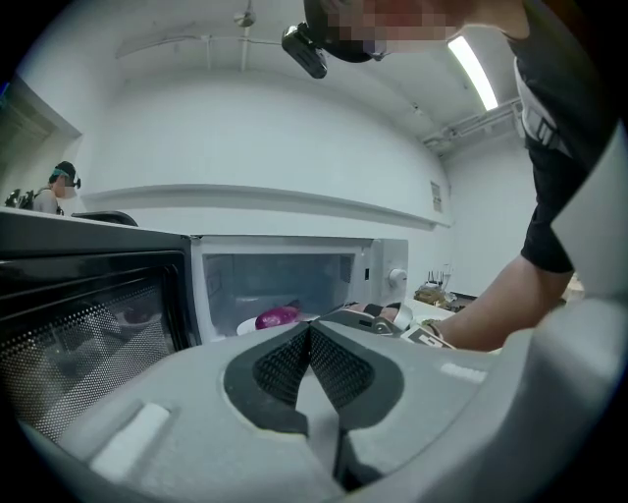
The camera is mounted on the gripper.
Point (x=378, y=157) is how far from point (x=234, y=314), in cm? 208.5 cm
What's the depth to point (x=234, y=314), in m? 0.357 m
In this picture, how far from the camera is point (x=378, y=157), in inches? 62.5 in
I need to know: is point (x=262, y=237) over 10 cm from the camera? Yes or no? Yes
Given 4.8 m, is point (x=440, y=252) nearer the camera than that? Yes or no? Yes
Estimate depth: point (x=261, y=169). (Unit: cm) 113.4 cm
